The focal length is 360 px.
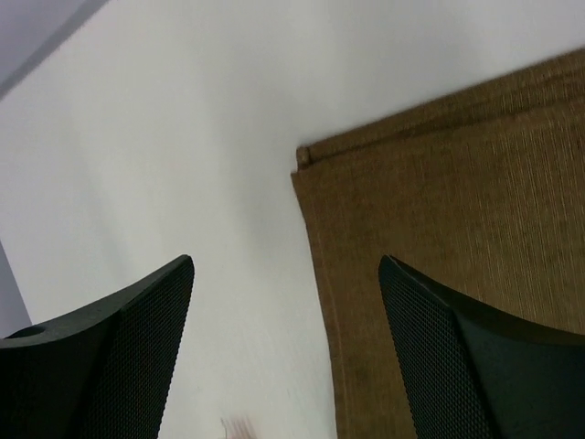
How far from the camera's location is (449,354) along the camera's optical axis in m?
0.090

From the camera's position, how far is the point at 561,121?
162 millimetres

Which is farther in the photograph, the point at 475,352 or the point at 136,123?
the point at 136,123

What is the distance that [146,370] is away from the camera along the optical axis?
0.104m

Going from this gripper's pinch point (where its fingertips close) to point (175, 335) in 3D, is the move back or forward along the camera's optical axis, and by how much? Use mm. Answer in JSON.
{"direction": "back", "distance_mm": 21}

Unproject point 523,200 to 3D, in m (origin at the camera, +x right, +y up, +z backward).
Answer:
(0.112, 0.010, -0.174)

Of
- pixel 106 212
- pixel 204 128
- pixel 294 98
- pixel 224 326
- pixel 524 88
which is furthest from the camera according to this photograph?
pixel 106 212

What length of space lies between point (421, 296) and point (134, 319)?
0.083 meters

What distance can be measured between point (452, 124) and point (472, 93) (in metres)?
0.017

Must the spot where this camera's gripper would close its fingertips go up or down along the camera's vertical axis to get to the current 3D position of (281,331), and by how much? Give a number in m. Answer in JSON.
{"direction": "down", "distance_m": 0.057}

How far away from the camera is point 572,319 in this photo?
0.569 ft

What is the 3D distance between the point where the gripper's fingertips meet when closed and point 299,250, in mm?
80

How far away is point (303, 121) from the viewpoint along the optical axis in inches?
8.39

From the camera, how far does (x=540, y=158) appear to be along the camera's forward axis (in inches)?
6.60

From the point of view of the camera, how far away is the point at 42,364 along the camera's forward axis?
61mm

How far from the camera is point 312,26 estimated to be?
0.660ft

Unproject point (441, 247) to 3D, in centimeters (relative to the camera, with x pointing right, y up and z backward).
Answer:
(8.0, -1.4, -19.4)

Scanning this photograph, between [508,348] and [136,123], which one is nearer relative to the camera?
[508,348]

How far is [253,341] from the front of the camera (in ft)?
0.846

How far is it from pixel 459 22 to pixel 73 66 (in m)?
0.282

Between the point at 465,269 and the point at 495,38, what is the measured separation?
4.48 inches

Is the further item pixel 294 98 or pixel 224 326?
pixel 224 326

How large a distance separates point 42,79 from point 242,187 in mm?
215

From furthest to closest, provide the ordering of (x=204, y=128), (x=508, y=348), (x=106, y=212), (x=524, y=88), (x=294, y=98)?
(x=106, y=212) > (x=204, y=128) > (x=294, y=98) > (x=524, y=88) > (x=508, y=348)

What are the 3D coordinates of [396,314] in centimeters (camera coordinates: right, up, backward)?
(3.9, -3.5, -13.6)

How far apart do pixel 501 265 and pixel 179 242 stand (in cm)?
21.2

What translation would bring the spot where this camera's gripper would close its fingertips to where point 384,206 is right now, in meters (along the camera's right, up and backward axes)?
(0.055, 0.027, -0.053)
